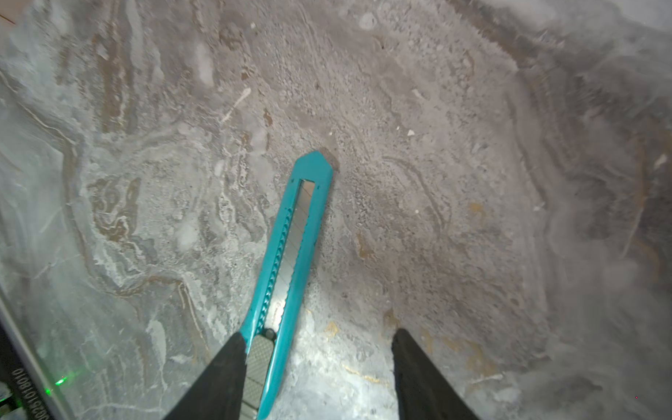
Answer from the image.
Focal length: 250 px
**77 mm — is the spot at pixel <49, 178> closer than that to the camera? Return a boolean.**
false

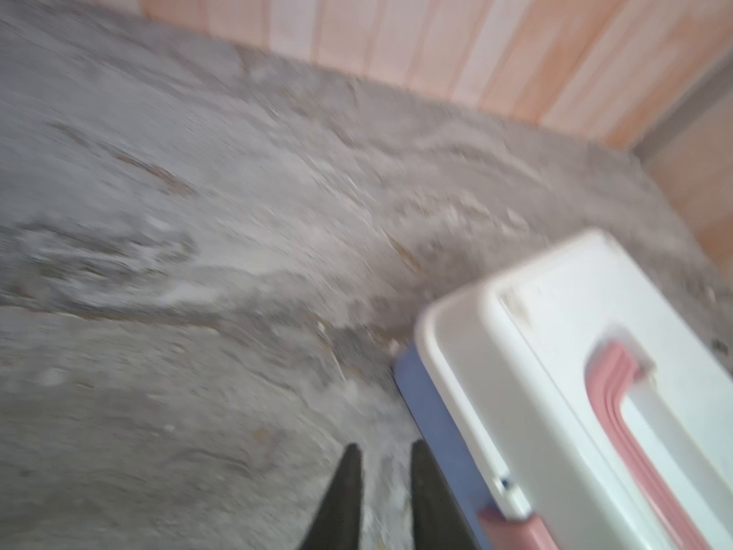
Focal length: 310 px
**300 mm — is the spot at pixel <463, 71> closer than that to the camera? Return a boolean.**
false

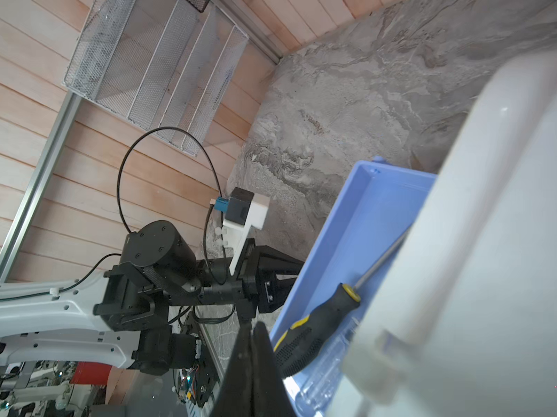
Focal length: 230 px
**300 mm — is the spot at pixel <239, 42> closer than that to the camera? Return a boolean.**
false

